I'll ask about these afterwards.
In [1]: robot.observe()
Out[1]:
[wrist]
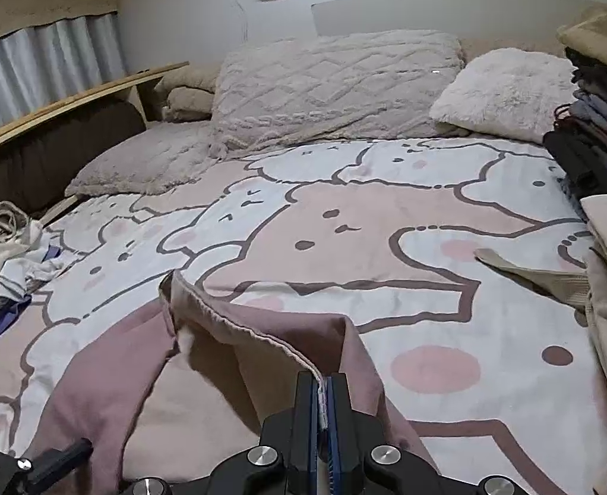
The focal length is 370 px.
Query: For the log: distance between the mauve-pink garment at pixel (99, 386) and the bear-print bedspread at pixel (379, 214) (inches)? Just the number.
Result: 15.1
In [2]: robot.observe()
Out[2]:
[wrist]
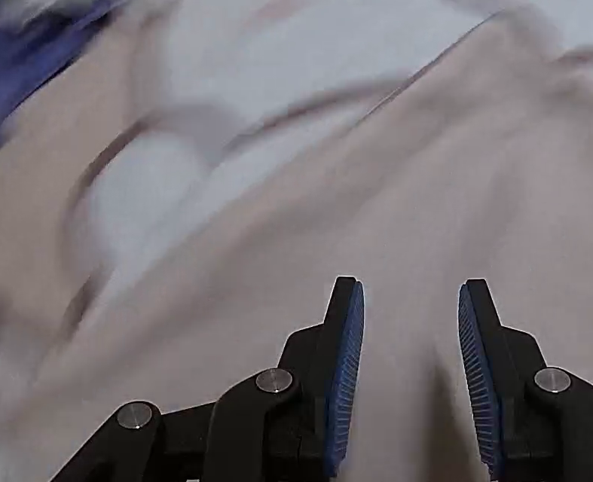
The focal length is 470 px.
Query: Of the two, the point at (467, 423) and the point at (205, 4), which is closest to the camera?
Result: point at (467, 423)
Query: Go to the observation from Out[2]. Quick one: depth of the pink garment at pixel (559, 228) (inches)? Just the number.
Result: 6.8
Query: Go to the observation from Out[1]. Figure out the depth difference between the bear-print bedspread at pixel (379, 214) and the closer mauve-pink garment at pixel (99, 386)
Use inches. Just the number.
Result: 10.6
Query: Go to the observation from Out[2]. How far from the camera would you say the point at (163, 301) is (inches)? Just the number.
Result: 8.1
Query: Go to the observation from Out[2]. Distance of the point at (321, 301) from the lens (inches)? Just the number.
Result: 7.5
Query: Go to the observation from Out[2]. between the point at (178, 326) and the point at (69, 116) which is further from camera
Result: point at (69, 116)
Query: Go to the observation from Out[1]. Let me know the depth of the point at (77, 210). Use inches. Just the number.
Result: 33.8
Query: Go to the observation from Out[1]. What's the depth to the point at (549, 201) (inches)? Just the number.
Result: 16.1
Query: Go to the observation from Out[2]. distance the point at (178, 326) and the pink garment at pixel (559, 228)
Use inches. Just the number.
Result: 6.6
